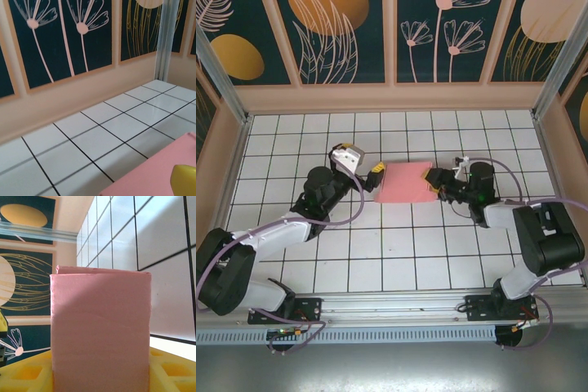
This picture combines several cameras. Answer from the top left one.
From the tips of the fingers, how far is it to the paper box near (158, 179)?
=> ~156 mm
